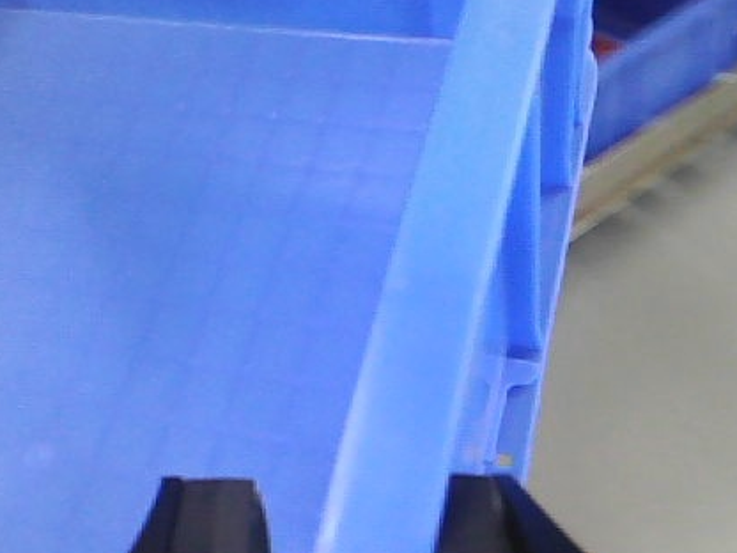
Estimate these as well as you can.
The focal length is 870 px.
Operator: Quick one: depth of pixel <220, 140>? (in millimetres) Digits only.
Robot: 347
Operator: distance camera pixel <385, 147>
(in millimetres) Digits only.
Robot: 320
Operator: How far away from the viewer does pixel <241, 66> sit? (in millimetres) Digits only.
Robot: 372
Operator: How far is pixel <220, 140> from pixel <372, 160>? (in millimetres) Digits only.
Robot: 65
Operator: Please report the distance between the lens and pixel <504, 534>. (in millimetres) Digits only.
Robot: 102
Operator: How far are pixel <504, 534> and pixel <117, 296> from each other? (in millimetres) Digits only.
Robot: 242
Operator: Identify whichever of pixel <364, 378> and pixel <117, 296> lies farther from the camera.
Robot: pixel <117, 296>
